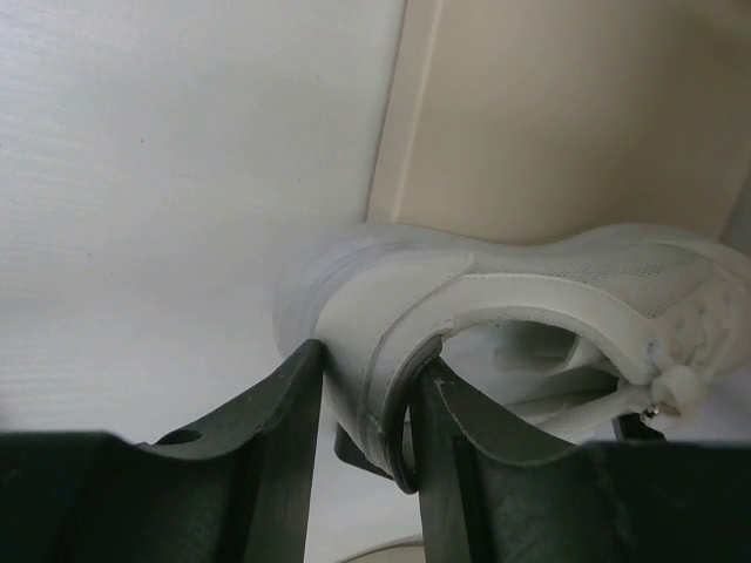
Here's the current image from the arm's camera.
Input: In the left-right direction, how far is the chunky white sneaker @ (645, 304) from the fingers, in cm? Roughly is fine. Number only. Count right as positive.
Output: 9
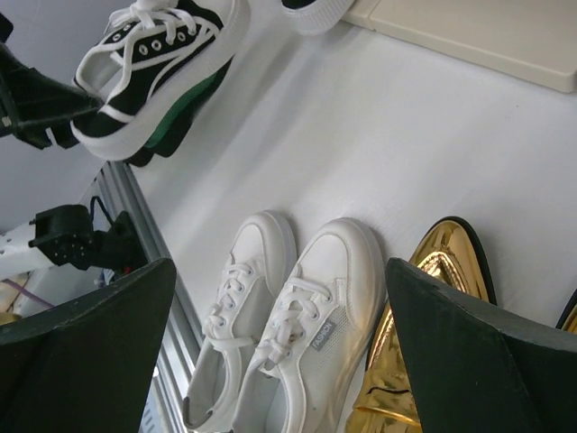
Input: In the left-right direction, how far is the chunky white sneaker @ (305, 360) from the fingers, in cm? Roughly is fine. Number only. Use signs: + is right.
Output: 2
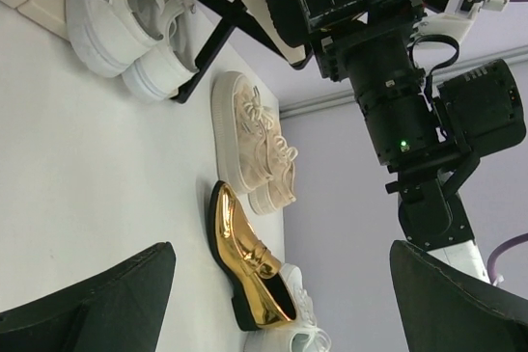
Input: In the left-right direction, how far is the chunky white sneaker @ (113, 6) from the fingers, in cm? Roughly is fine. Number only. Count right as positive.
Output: -17
